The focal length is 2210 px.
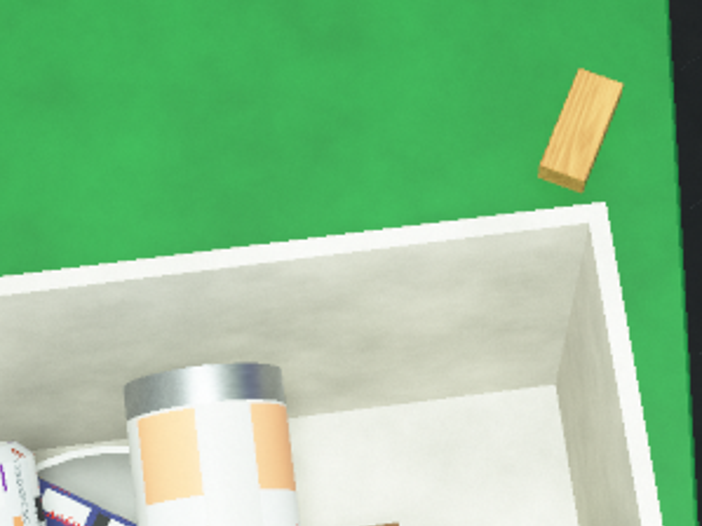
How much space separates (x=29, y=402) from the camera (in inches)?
40.38

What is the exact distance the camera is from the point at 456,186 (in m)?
1.145

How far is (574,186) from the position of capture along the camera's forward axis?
44.77 inches

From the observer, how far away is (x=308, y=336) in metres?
0.988

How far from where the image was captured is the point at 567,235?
2.988ft

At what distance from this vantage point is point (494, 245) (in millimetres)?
910

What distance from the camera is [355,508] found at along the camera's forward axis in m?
1.082

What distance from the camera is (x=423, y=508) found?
1.081 metres

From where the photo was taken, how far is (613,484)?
36.31 inches
